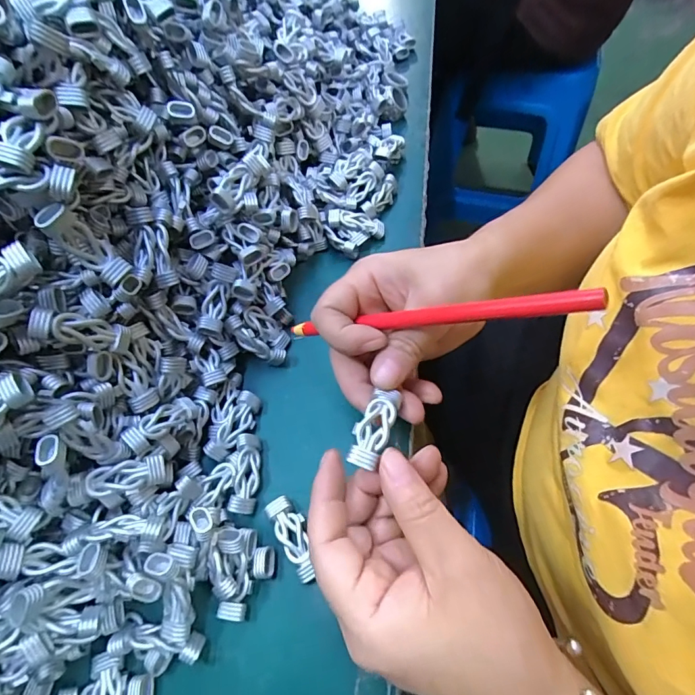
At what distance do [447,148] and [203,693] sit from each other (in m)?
0.944

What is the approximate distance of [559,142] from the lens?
90.1cm

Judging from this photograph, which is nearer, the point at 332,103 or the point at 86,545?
the point at 86,545

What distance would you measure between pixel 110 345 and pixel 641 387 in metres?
0.263

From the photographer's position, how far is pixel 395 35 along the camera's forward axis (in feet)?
1.485

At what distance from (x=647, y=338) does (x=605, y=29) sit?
0.806m

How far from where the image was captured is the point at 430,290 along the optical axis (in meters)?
0.218

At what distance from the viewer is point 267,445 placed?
272 millimetres

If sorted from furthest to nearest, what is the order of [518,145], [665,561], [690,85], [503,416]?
[518,145] → [503,416] → [690,85] → [665,561]

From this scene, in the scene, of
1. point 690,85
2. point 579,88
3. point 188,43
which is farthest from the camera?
point 579,88

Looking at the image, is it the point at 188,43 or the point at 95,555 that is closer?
the point at 95,555

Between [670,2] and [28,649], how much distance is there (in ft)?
7.163

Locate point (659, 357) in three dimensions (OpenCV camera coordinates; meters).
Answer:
(0.142, 0.005, 0.198)

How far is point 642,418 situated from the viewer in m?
0.199

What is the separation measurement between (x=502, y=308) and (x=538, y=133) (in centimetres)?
122.2

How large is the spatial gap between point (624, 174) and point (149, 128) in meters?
0.291

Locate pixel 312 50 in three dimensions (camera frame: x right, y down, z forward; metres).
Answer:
(-0.027, -0.224, 0.325)

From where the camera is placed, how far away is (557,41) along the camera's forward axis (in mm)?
720

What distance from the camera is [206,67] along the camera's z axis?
26.8 cm

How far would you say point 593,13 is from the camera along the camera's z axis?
69.8 centimetres

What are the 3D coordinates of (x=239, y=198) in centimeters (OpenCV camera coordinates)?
(-7.0, -9.6, 27.8)

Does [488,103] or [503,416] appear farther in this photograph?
[488,103]

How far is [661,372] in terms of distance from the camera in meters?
0.196
